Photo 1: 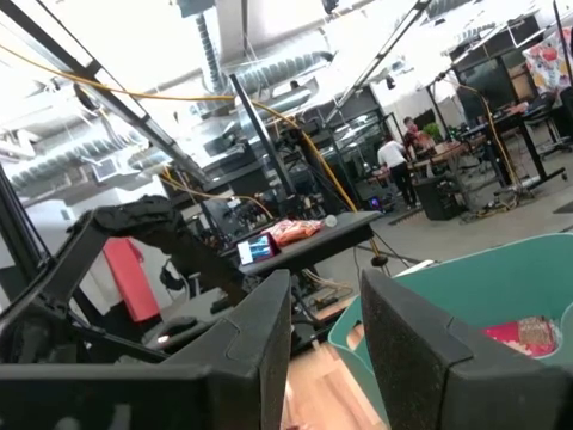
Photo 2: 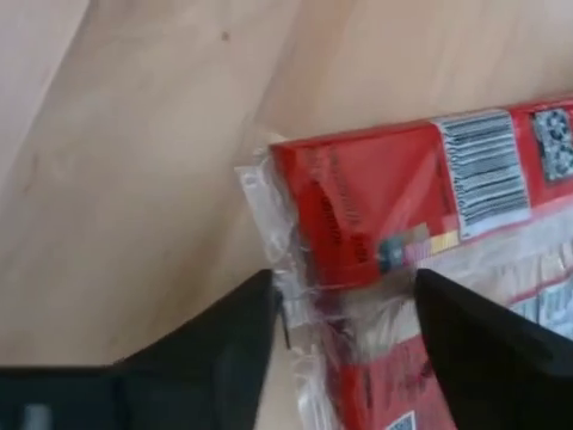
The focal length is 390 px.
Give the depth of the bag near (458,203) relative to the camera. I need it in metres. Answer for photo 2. 0.10
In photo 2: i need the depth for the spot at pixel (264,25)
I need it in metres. 0.09
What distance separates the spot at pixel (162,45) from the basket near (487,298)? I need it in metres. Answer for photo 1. 3.87
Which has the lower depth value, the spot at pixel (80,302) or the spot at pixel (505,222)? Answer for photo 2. spot at pixel (80,302)
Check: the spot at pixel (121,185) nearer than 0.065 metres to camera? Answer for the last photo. No.
